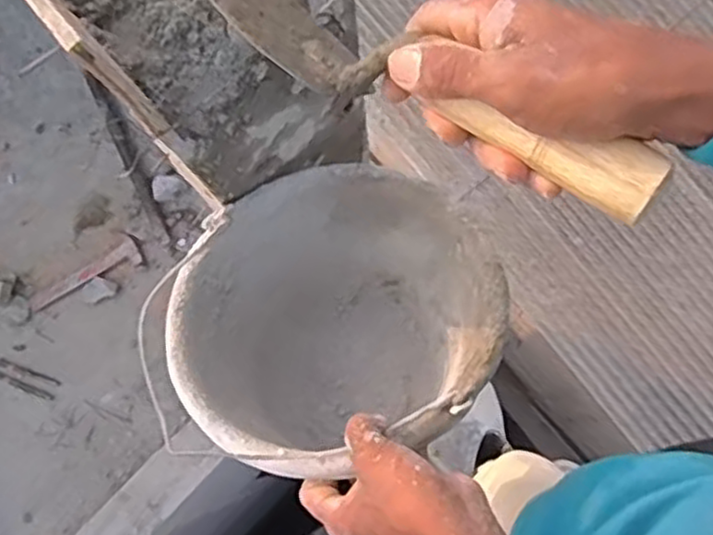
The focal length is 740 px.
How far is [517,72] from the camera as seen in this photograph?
28.9 cm

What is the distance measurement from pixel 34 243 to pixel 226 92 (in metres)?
1.389

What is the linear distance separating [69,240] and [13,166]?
22.6 cm

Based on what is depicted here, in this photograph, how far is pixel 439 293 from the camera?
63.0 cm

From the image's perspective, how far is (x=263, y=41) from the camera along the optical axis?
1.138 feet

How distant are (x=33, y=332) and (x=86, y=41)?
56.86 inches

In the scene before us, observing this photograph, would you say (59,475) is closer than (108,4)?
No

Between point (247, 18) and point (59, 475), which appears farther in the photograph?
point (59, 475)

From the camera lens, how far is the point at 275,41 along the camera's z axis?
35.9cm

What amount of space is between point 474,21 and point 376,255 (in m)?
0.367

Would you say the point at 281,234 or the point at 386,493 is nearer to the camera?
the point at 386,493

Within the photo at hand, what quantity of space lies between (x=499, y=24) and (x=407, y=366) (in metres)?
0.408

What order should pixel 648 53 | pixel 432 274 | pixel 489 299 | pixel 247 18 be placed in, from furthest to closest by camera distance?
1. pixel 432 274
2. pixel 489 299
3. pixel 247 18
4. pixel 648 53

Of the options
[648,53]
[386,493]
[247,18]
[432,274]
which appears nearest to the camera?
[648,53]

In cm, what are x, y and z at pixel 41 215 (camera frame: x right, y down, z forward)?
(-72.0, -11.9, 168.6)

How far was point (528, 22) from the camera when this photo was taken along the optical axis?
0.295 metres

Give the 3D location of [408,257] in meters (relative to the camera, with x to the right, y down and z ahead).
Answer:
(0.045, -0.008, 0.637)

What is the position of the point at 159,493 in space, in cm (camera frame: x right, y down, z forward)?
(-40.3, 46.1, 150.9)

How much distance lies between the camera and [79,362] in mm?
1608

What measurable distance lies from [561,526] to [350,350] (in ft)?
0.793

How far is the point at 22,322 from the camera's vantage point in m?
1.621

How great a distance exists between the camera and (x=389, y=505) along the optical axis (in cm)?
41.5

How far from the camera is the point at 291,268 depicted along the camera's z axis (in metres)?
0.697
